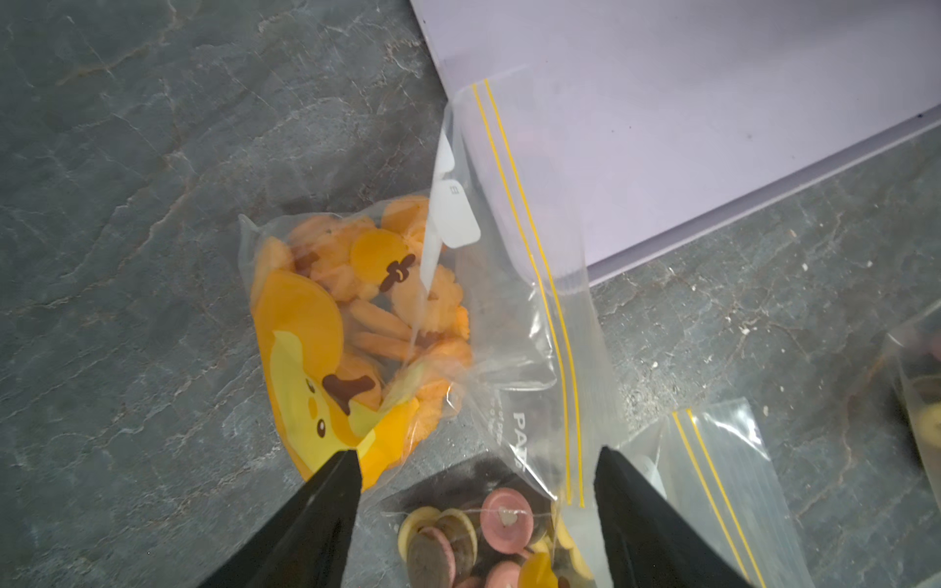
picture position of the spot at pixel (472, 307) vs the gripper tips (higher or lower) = higher
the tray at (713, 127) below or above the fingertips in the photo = above
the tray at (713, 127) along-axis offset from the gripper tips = 18.8 cm
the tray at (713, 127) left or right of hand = right
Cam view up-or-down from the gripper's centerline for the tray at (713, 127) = up
